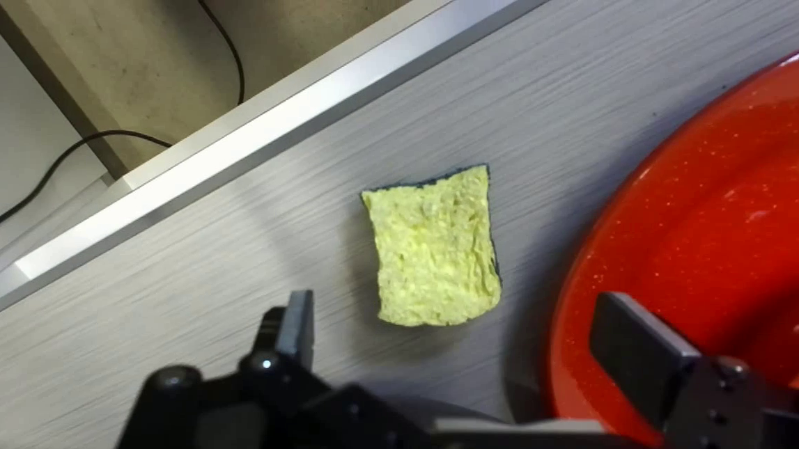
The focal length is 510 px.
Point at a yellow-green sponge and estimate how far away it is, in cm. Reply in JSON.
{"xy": [437, 251], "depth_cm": 21.6}
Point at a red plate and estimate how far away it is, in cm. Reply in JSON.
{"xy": [694, 230], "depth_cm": 21.5}
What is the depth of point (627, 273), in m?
0.22
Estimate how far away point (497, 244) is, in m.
0.23
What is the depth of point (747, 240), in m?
0.22
